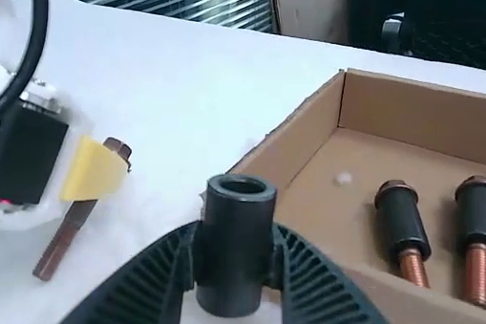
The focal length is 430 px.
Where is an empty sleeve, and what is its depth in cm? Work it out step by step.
Location: (236, 216)
Edges: (195, 242), (273, 249)
Size in the image = √((273 − 195)² + (249 − 242)²) = 78 px
Physical size ≈ 2.2 cm
Depth = focal length × physical size / size in the image = 430 × 2.2 / 78 = 12.1 cm
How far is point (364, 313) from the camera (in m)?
0.090
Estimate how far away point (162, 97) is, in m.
0.364
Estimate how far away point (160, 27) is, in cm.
52.5
